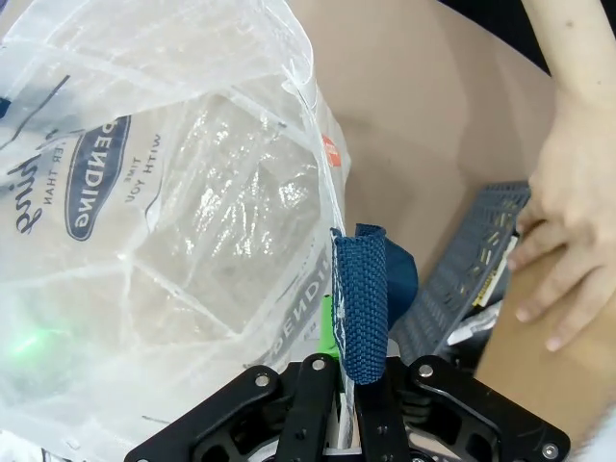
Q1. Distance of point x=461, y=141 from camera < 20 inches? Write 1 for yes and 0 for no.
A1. 1

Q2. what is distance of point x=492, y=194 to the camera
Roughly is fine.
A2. Looks like 13 inches.

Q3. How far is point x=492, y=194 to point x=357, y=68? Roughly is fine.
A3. About 8 inches.

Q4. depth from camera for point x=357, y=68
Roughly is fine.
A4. Maybe 14 inches.

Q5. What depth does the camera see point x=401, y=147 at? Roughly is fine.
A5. The depth is 14 inches.

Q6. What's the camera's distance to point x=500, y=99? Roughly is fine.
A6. Depth: 13 inches.

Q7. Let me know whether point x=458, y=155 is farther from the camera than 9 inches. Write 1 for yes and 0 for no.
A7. 1

